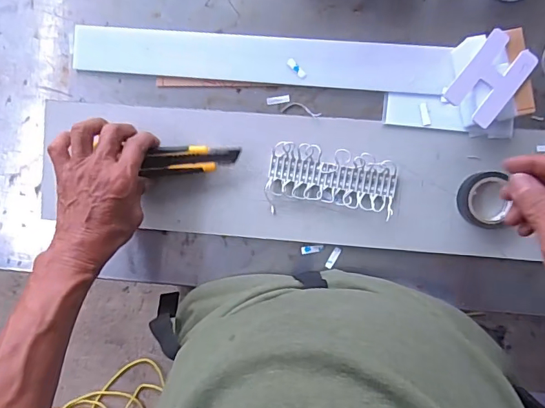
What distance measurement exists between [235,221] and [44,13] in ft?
1.07

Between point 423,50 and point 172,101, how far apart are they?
10.90 inches

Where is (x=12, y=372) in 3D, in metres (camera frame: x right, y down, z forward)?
(-0.206, 0.133, 0.353)

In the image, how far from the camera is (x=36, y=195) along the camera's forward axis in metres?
0.52

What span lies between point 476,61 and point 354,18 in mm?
137

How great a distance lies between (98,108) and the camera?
50.5 cm

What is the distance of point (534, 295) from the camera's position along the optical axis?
0.47 m

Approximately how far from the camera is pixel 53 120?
19.97 inches

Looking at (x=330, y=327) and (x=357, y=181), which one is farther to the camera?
(x=357, y=181)

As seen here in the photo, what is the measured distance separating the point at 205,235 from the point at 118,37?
24.4 centimetres

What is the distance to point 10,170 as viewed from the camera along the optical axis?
1.701 ft

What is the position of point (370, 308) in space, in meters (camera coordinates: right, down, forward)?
(0.072, 0.078, 0.329)

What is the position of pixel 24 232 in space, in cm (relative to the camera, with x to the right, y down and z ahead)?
(-29.1, 3.4, 52.4)

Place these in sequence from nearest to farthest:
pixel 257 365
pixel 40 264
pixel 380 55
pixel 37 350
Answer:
1. pixel 257 365
2. pixel 37 350
3. pixel 40 264
4. pixel 380 55

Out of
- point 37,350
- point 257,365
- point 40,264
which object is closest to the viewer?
point 257,365

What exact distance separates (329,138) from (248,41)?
0.14 meters

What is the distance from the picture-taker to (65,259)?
400mm

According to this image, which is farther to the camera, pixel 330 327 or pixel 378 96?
pixel 378 96

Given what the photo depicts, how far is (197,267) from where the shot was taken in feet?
1.67

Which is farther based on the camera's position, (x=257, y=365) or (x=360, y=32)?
(x=360, y=32)

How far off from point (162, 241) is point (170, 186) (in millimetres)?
68

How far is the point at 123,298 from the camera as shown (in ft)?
4.28

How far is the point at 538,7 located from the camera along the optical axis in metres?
0.46
